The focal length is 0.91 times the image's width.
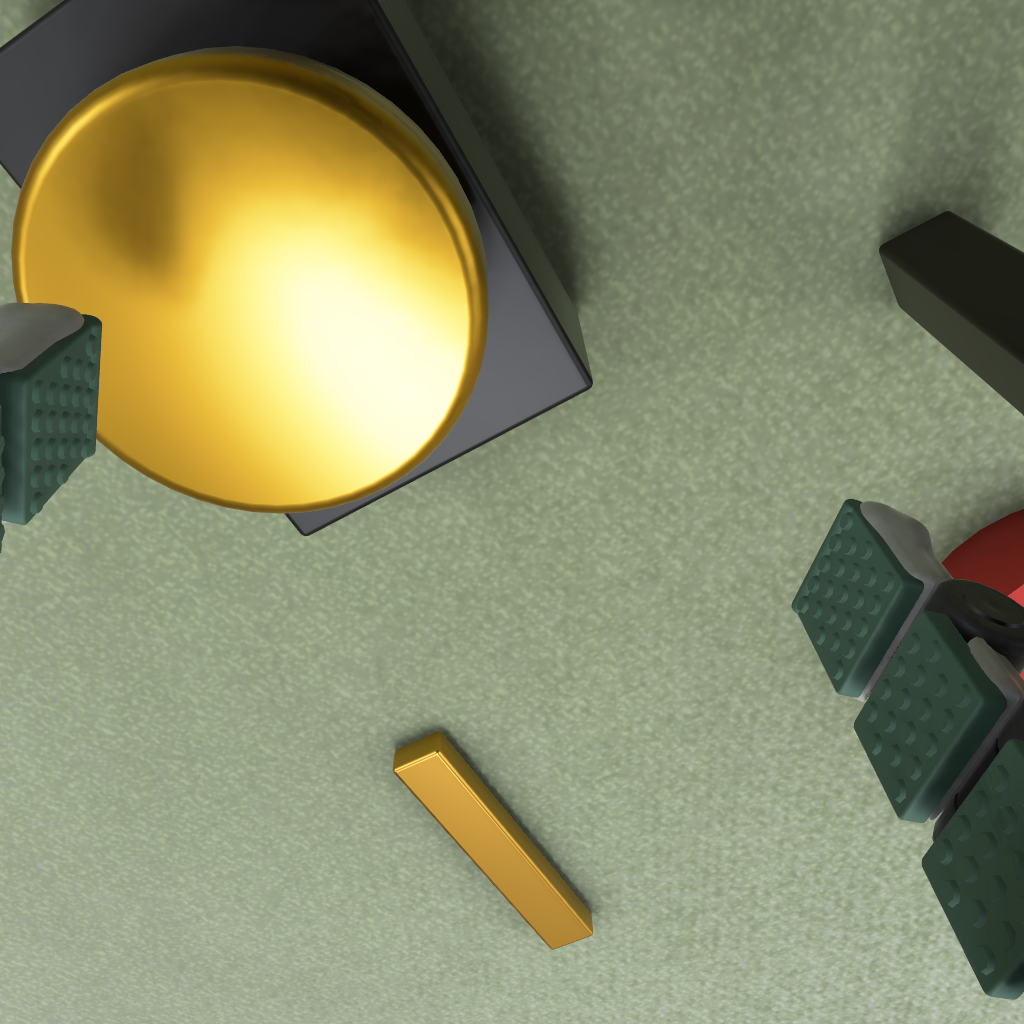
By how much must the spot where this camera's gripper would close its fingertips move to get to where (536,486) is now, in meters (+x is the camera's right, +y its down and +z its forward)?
(0.013, -0.002, 0.163)

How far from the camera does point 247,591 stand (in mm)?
332

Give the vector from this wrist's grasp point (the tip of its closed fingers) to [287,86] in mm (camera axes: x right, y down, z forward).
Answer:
(-32, -65, 9)

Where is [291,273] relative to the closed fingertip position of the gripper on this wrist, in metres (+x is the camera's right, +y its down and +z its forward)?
(-0.035, -0.038, 0.025)

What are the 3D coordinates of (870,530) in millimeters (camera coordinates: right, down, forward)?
(55, 3, 144)

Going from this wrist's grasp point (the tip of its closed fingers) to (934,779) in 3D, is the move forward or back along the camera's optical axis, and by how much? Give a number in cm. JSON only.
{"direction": "back", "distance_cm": 3.1}

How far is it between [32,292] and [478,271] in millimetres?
83

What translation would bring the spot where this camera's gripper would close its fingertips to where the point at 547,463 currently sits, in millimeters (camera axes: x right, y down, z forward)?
(17, -10, 159)

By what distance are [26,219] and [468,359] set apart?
83 millimetres

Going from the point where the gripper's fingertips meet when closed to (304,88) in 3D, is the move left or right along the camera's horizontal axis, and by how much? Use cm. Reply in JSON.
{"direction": "left", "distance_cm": 3.0}

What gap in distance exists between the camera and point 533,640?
0.345 metres

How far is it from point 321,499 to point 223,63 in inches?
3.30

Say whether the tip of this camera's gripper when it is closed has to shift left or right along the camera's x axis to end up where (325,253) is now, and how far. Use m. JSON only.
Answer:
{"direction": "left", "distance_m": 0.029}

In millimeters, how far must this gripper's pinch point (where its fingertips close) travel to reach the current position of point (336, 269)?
53

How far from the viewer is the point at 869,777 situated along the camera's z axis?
384mm

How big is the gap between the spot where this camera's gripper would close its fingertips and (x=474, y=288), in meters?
0.045

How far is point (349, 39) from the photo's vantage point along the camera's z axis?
7.67 inches

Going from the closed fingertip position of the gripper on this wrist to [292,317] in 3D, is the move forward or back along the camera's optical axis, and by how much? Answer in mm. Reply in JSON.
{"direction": "forward", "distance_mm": 29}

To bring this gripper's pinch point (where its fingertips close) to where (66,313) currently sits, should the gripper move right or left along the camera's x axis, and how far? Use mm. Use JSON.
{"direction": "left", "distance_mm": 56}

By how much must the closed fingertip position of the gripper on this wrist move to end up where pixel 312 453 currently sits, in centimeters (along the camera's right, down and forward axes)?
(-3.6, -0.6, 4.4)
